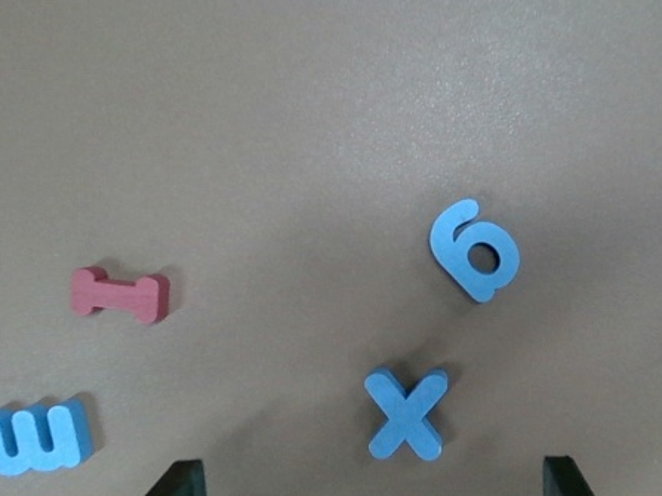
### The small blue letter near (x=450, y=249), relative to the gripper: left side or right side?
right

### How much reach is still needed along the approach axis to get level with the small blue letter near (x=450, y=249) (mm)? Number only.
36

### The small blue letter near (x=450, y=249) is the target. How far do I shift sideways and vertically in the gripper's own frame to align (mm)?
right: 24, then up: 59

